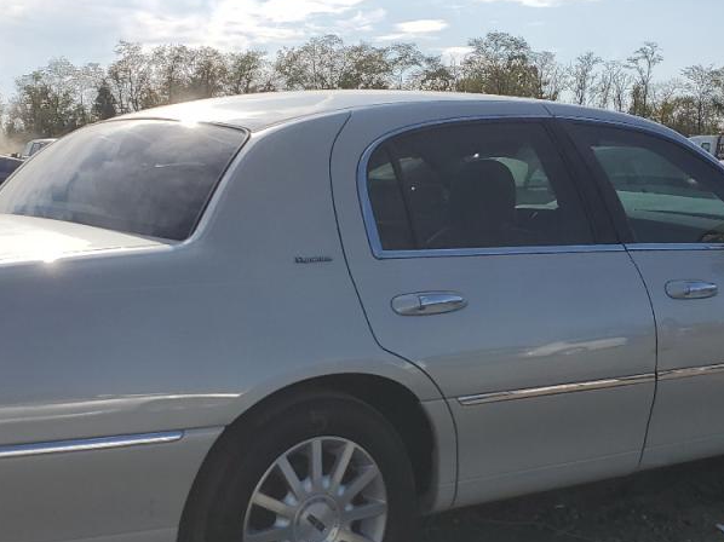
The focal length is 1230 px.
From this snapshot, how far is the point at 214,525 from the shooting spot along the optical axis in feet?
10.5

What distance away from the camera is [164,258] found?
3.22 metres

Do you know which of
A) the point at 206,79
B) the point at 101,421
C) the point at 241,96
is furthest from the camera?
the point at 206,79

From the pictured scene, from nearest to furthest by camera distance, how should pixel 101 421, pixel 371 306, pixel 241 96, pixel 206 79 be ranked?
1. pixel 101 421
2. pixel 371 306
3. pixel 241 96
4. pixel 206 79

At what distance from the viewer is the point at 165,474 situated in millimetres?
3111

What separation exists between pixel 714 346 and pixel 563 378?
812mm

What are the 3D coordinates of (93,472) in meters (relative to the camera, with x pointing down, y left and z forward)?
(0.50, 0.67, 3.01)

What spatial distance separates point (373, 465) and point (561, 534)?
1320mm

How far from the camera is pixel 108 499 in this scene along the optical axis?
9.98 ft

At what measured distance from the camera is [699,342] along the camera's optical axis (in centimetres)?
439

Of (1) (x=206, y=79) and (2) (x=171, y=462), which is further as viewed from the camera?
(1) (x=206, y=79)

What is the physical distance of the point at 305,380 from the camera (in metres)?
3.38

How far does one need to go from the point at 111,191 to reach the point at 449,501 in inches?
55.8

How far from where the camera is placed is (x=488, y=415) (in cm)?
377

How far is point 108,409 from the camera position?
3009 millimetres

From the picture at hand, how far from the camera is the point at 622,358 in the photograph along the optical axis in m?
4.12

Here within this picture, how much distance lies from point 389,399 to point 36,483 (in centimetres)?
114

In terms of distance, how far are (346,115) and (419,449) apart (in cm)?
106

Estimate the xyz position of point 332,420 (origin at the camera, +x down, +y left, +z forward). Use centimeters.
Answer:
(42, 8, 341)

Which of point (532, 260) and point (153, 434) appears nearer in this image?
point (153, 434)

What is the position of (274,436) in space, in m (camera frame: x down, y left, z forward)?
(0.45, 0.24, 3.29)

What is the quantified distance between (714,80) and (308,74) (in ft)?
81.4

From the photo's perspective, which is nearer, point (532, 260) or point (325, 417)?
point (325, 417)
